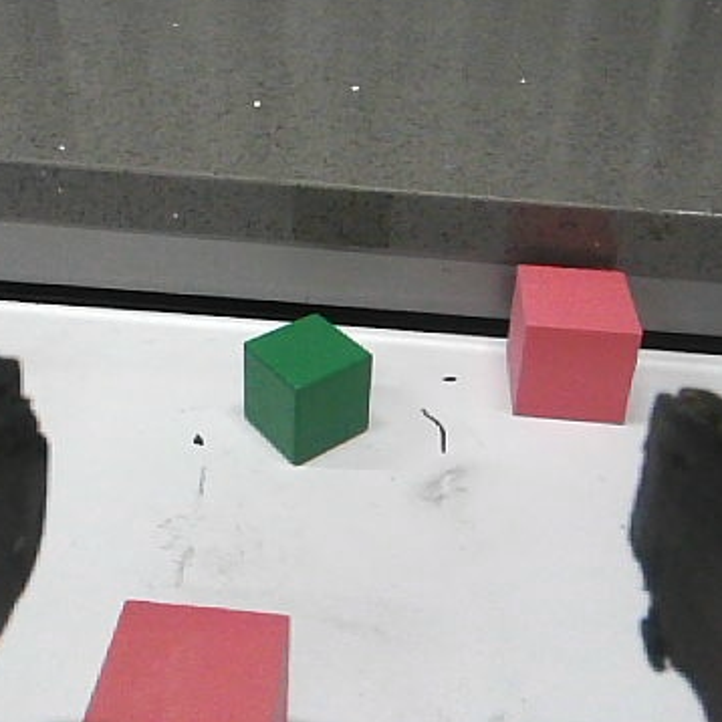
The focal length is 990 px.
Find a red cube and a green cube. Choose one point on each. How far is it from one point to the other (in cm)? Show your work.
Red cube: pixel (575, 329), depth ≈ 50.7 cm
Green cube: pixel (307, 376), depth ≈ 48.0 cm
Gap in the image plane ≈ 13.7 cm
Depth gap = 50.7 - 48.0 = 2.7 cm
Distance = sqrt(gap in the image plane^2 + depth gap^2) = sqrt(13.7^2 + 2.7^2) = 14.0 cm
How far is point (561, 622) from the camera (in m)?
0.422
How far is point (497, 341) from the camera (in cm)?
59.4
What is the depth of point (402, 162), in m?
0.592
